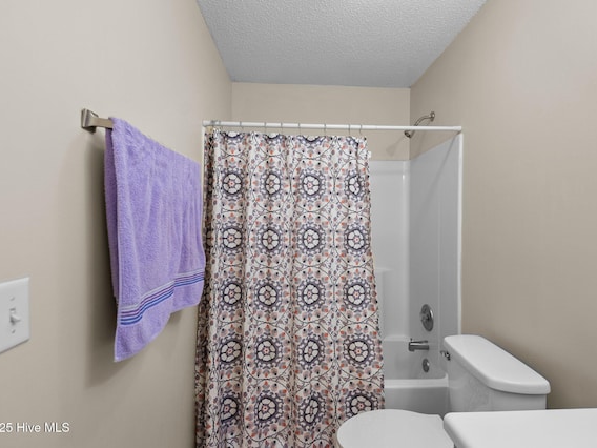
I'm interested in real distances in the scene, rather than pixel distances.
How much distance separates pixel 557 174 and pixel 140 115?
1380 millimetres

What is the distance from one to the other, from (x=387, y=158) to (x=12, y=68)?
7.93 feet

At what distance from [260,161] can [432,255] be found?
1293mm

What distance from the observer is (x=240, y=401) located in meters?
1.80

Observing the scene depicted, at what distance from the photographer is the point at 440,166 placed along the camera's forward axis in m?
2.07

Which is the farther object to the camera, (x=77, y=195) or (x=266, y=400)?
(x=266, y=400)

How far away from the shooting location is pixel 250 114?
101 inches

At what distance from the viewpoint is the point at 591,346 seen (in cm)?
99

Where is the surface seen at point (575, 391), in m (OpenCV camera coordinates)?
(0.89, 0.54, 1.06)

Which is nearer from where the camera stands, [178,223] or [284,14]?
[178,223]

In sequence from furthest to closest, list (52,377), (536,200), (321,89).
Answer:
1. (321,89)
2. (536,200)
3. (52,377)

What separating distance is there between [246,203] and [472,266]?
47.5 inches

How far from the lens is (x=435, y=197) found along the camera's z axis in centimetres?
217

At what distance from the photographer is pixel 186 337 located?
161 centimetres

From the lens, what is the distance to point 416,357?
243 cm

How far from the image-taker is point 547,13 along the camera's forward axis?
1189mm

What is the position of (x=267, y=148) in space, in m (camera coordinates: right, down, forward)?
(-0.16, -0.39, 1.78)

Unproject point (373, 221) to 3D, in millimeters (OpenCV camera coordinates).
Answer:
(603, -21, 2684)

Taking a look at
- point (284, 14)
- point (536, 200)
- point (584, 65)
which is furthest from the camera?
point (284, 14)

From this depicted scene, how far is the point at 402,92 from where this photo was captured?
2.62 metres

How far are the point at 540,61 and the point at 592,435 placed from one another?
47.3 inches

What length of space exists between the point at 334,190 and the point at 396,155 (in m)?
1.13

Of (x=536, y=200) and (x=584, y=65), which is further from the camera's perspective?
(x=536, y=200)
